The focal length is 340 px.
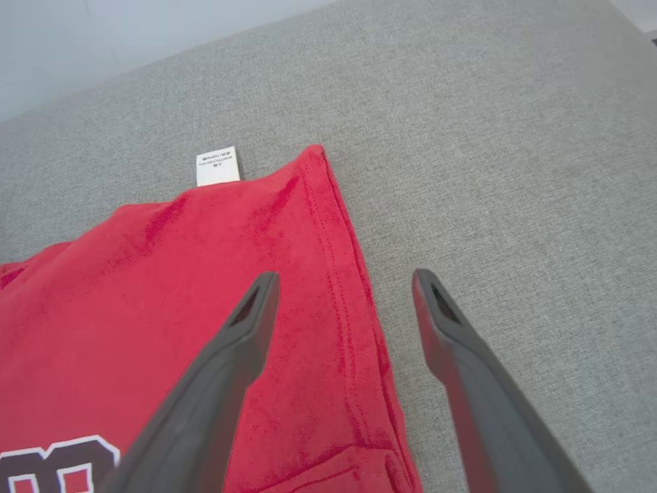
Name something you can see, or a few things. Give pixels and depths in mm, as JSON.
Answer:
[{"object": "white label", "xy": [217, 166], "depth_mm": 227}, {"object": "garment", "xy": [126, 308], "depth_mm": 199}]

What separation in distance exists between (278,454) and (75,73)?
1.719 feet

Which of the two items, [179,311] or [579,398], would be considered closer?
[579,398]

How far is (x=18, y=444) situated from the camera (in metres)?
0.180

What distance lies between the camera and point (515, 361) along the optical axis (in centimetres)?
15.4

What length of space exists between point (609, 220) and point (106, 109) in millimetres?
366

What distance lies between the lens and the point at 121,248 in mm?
208

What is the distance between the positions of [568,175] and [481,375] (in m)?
0.178

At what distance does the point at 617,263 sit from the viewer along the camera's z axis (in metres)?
0.164

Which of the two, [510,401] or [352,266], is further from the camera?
[352,266]

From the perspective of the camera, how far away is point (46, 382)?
19.1cm

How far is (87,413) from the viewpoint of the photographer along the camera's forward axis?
0.180 m

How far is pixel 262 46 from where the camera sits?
0.287 meters

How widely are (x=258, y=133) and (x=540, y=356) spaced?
218mm

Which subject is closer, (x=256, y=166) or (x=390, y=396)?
(x=390, y=396)

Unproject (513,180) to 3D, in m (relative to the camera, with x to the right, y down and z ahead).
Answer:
(0.109, -0.039, 0.192)

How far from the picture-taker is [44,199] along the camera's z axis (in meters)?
0.254

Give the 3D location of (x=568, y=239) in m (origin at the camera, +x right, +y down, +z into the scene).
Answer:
(0.132, -0.004, 0.173)
